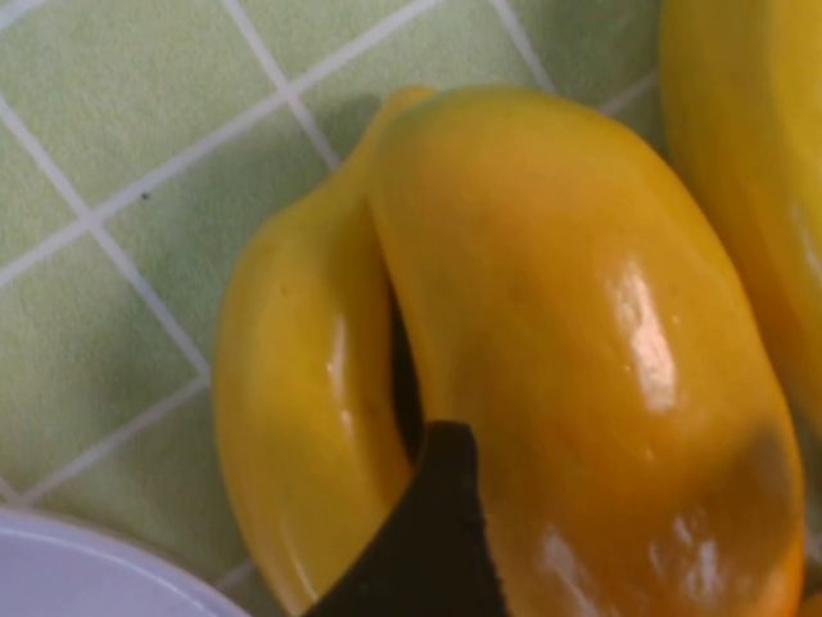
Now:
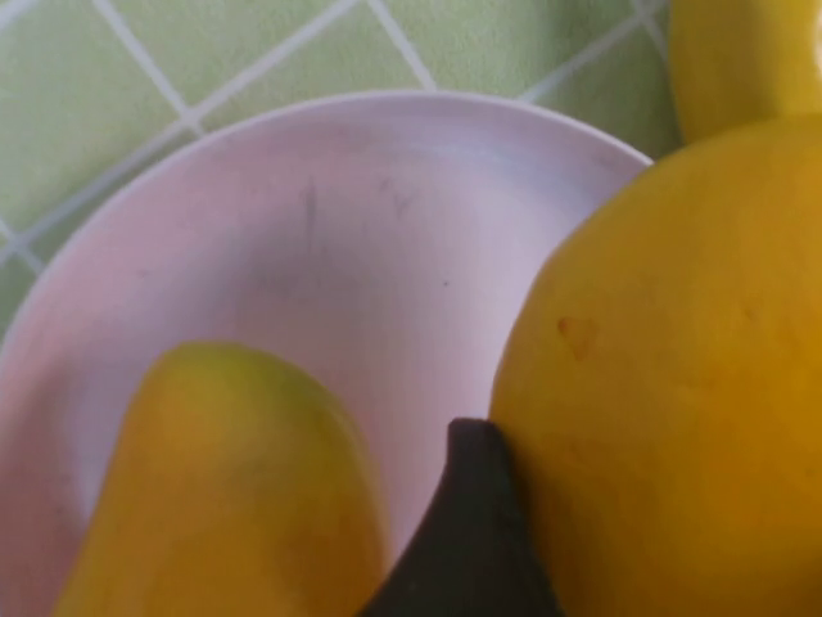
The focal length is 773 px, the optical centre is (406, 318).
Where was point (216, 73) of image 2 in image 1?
out of view
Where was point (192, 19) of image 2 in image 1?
out of view
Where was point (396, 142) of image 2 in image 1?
out of view
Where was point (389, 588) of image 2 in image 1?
on the gripper
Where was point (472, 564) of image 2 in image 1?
on the gripper
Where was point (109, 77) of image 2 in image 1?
out of view
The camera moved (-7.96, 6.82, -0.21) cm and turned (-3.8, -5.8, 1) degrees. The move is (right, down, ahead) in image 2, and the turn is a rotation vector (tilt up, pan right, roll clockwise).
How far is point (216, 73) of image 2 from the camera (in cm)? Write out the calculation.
In image 1: out of view, so can't triangulate
Estimated depth ≈ 17.9 cm
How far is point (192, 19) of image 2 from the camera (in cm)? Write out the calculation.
In image 1: out of view, so can't triangulate
Estimated depth ≈ 17.7 cm
